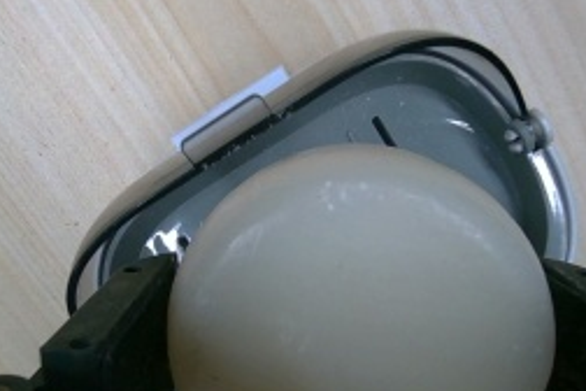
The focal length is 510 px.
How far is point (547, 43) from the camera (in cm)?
16.4
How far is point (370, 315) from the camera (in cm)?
7.7
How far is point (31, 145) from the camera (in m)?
0.166
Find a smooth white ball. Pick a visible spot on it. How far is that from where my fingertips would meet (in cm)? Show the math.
Where the fingertips would meet: pixel (346, 285), depth ≈ 11.2 cm
Smooth white ball: pixel (363, 310), depth ≈ 7.7 cm
Ahead = object depth - fingertip depth = 7.7 - 11.2 = -3.5 cm
Right of the fingertips ≈ 0.0 cm
Down from the fingertips ≈ 0.2 cm
Straight-line distance = √(ahead² + right² + down²) = √((-3.5)² + 0.0² + 0.2²) = 3.5 cm
